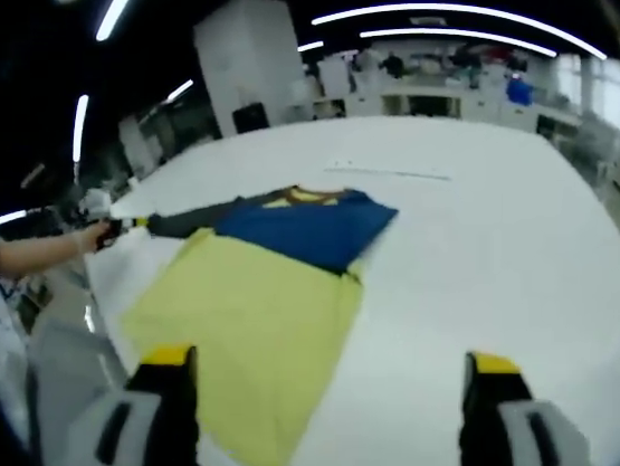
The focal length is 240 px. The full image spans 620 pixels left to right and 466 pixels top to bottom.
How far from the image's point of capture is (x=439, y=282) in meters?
0.235

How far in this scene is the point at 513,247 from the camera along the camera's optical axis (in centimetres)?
23.4

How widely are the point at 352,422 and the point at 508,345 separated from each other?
16.7 centimetres

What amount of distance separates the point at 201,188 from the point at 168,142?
220.97 inches

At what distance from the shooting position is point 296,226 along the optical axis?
0.379m

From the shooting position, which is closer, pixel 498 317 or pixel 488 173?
pixel 498 317

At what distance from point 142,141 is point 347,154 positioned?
235.96 inches

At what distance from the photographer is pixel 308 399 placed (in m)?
0.171

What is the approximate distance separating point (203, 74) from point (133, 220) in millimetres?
3145

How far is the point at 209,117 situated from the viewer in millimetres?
4101

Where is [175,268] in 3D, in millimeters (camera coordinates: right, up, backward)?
(-251, -64, -384)

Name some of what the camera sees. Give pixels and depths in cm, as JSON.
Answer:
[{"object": "counter", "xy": [495, 244], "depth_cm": 24.9}, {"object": "garment", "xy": [255, 311], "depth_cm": 26.9}]

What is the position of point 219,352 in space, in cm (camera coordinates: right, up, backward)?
(-10.6, -13.5, -23.0)

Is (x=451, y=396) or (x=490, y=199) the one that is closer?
(x=451, y=396)

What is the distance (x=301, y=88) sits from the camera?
232.5cm

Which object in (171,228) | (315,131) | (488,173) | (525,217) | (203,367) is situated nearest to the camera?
(203,367)

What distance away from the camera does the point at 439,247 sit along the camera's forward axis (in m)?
0.277

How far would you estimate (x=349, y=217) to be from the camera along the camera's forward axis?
1.177ft
